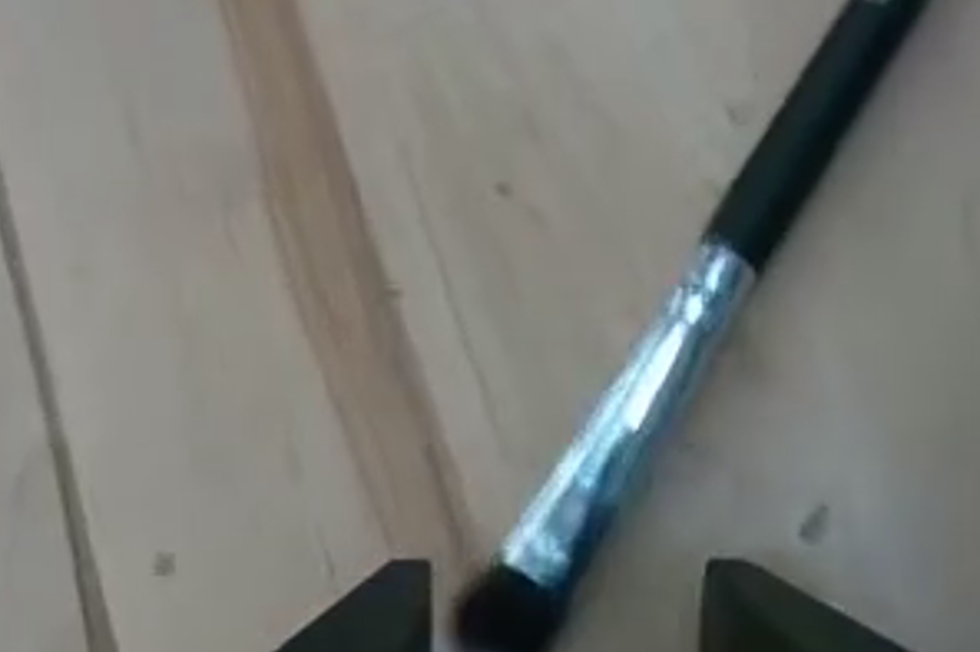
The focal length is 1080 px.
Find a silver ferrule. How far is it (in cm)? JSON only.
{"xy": [567, 521], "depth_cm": 11.5}
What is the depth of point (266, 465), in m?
0.124
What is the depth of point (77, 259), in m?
0.134
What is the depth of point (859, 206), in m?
0.120
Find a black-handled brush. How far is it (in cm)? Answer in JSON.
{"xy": [508, 607], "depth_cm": 11.4}
